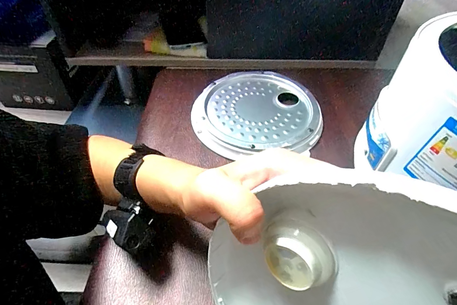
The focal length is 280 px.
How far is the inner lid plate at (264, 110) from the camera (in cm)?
43.9
